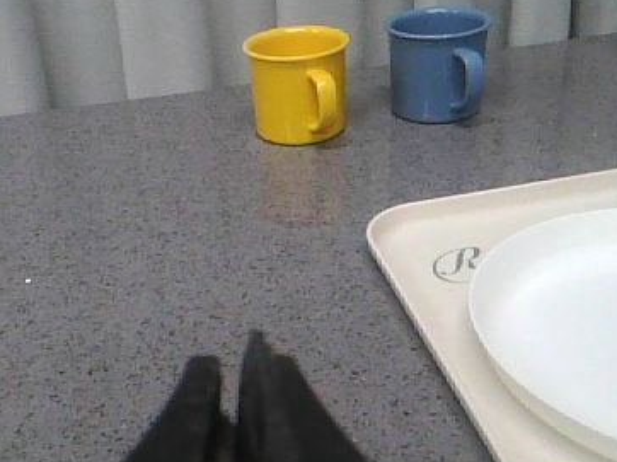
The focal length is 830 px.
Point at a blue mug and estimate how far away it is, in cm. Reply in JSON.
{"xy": [438, 41], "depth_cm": 58.4}
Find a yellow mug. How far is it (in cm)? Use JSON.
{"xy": [299, 62], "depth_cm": 57.1}
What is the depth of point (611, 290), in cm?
40.7
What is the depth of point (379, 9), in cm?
73.8
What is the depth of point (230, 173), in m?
0.574
